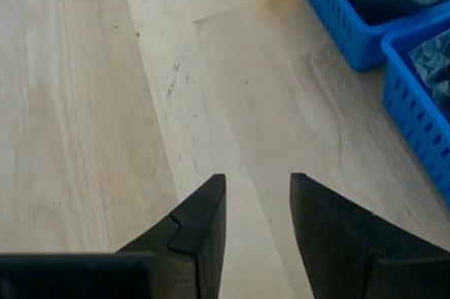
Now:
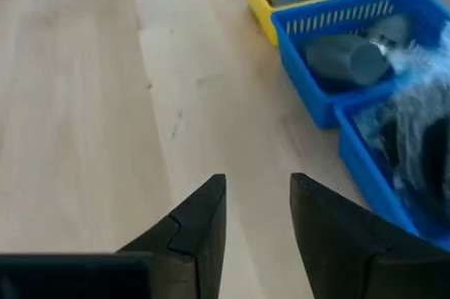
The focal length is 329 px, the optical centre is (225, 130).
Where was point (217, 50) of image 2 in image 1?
out of view
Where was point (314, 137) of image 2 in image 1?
[349, 83]
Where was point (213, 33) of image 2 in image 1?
out of view
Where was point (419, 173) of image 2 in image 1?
out of view
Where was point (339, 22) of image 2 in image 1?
out of view
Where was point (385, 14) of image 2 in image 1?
out of view
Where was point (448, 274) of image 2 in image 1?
on the gripper
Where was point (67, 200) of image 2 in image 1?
[47, 181]
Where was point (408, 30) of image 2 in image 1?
out of view
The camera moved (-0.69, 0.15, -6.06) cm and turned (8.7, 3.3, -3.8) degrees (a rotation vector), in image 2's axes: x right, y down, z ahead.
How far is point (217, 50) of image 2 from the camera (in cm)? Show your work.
In image 1: out of view, so can't triangulate
Depth by eye ≈ 35.8 cm
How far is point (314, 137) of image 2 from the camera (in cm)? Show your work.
In image 1: (349, 83)
Lens distortion: small
Corrected for the turn = (349, 83) rotated by (-8.7, -3.3, 3.8) degrees = (328, 141)
Disparity in x = 328 - 314 = 14 px
Pixels from centre = 328 - 225 = 103 px
Depth = (focal length × move right - pixels from centre × move ahead) / disparity = (329 × (-0.69) - 103 × (-6.06)) / 14 = (-227.01 - (-624.18)) / 14 = 397.17 / 14 = 28.4 cm
